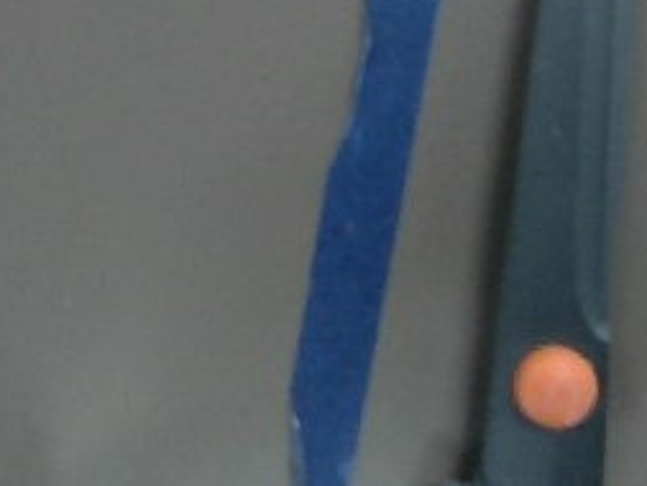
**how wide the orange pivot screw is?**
Approximately 11 millimetres

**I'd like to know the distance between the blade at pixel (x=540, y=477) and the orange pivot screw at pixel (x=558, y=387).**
Approximately 12 millimetres

